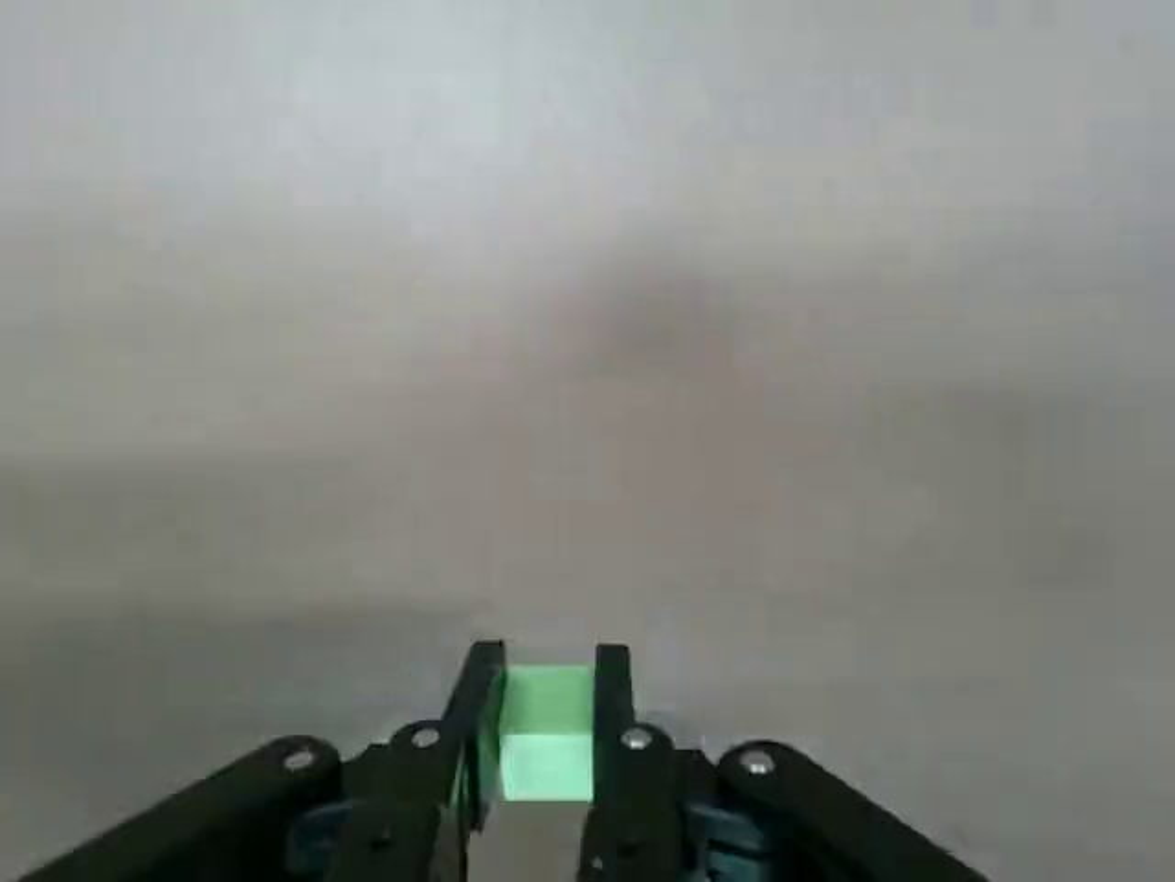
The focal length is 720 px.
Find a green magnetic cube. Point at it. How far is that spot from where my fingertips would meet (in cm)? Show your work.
Where the fingertips would meet: at (553, 682), depth: about 15.6 cm
Green magnetic cube: at (546, 743), depth: about 13.1 cm
Ahead = object depth - fingertip depth = 13.1 - 15.6 = -2.5 cm
Right of the fingertips: about 0.0 cm
Down from the fingertips: about 0.3 cm
Straight-line distance = sqrt(ahead^2 + right^2 + down^2) = sqrt((-2.5)^2 + 0.0^2 + 0.3^2) = 2.5 cm
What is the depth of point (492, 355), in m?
0.21
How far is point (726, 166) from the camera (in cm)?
18.5
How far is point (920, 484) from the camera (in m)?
0.21
